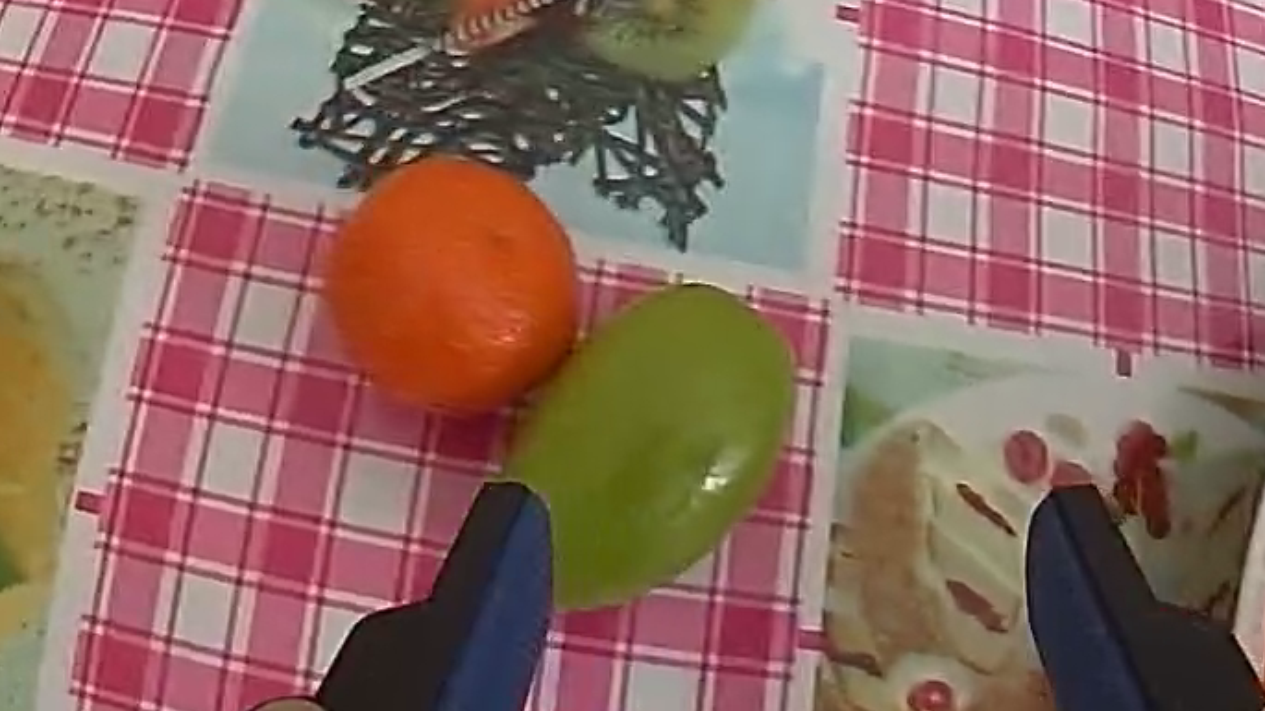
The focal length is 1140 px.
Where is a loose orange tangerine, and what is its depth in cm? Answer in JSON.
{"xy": [457, 285], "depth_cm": 16.1}
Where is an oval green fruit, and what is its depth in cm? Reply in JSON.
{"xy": [656, 473], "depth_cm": 16.0}
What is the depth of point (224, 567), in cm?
16.6
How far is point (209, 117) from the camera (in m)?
0.192
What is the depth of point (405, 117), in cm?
20.2
